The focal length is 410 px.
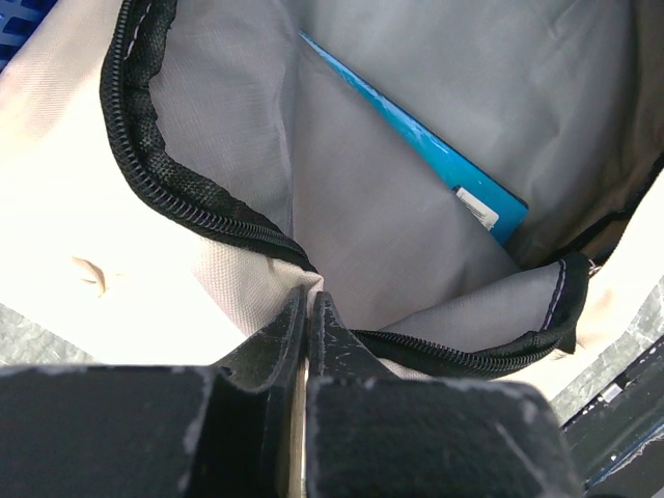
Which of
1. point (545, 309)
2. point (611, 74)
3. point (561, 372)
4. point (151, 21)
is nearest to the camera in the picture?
point (151, 21)

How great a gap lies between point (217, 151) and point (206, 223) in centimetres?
5.9

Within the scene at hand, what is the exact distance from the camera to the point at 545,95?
25.5cm

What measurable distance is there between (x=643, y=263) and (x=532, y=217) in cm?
7.9

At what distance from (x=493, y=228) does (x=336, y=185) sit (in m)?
0.109

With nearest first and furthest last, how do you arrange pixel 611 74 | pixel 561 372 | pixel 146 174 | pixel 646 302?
pixel 146 174 < pixel 561 372 < pixel 611 74 < pixel 646 302

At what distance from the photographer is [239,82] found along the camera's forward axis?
20.3 cm

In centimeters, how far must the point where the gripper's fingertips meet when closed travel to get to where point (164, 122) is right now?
10.2

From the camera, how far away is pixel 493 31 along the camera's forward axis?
0.246 metres

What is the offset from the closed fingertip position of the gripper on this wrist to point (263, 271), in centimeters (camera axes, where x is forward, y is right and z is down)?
(0.3, -1.9, -1.0)

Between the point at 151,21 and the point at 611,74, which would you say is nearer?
the point at 151,21

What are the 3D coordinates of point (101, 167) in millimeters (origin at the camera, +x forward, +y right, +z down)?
(224, -127, -47)

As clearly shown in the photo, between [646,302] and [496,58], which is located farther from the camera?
[646,302]

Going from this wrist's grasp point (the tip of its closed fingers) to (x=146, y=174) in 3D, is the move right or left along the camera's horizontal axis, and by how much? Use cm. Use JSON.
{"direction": "left", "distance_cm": 5.8}

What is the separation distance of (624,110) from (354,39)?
17.3cm

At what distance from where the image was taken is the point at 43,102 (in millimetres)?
220

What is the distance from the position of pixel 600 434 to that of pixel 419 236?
0.840ft

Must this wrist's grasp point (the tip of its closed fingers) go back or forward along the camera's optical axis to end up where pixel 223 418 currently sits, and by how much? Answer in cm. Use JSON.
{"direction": "back", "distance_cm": 10.9}

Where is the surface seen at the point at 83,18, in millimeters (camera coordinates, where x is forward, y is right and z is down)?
(214, -132, -125)

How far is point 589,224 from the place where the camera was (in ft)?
0.838

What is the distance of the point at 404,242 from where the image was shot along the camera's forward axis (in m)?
0.250

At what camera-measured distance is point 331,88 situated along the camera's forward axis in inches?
9.64

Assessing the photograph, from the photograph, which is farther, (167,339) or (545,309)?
(167,339)

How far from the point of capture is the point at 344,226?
249 mm

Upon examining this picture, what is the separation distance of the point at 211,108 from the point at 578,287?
7.98 inches

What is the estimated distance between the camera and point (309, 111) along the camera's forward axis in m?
0.243

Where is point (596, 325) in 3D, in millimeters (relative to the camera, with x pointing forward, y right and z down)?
(213, 141, 39)
